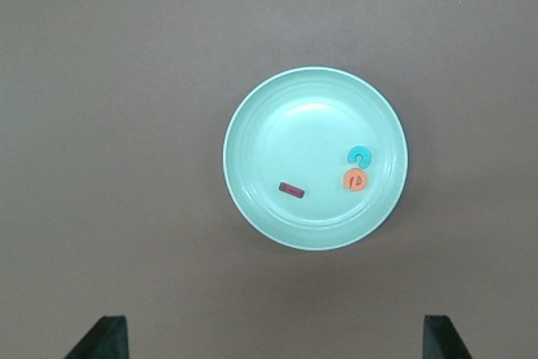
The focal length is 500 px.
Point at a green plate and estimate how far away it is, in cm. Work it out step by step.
Position in the image: (294, 131)
Edges: (223, 158), (407, 158)
Span in pixels = 407 - 223 = 184 px
Actual span: about 19.7 cm
Depth = focal length * actual span / span in pixels = 500 * 19.7 / 184 = 53.5 cm
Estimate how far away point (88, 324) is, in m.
0.588
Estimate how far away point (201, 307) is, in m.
0.580
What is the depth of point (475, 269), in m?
0.562
